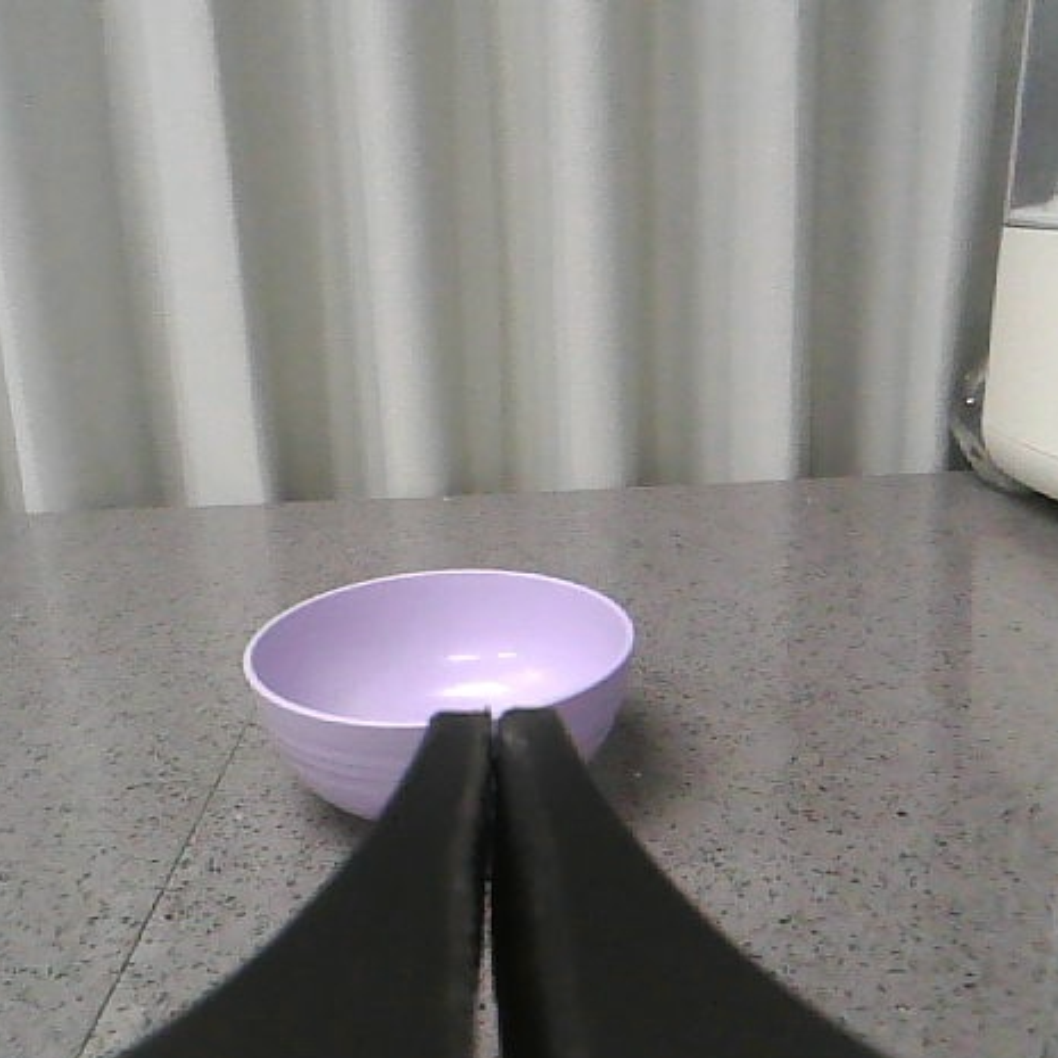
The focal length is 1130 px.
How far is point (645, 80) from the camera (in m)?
0.722
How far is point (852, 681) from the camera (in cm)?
46.5
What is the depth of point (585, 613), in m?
0.416
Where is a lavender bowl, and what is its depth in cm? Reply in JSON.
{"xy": [349, 672], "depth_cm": 42.7}
